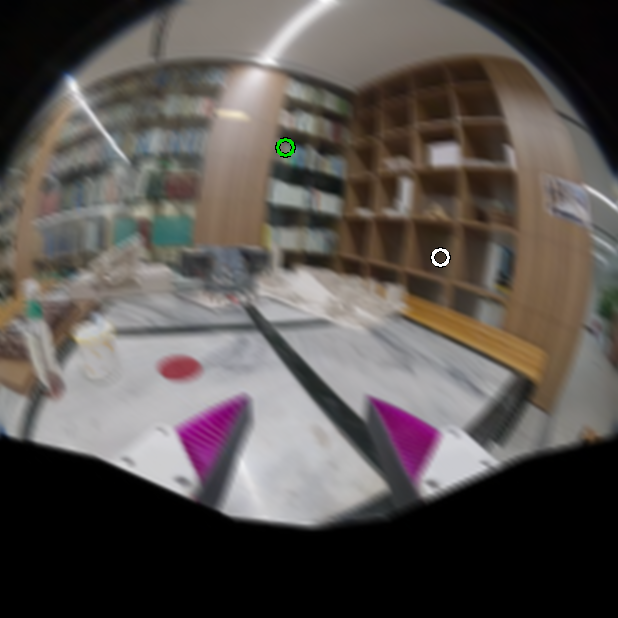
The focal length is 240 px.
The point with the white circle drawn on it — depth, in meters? 2.26 m.
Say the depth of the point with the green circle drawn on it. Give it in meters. 2.22 m.
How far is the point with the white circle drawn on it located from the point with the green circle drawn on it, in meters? 2.06 m.
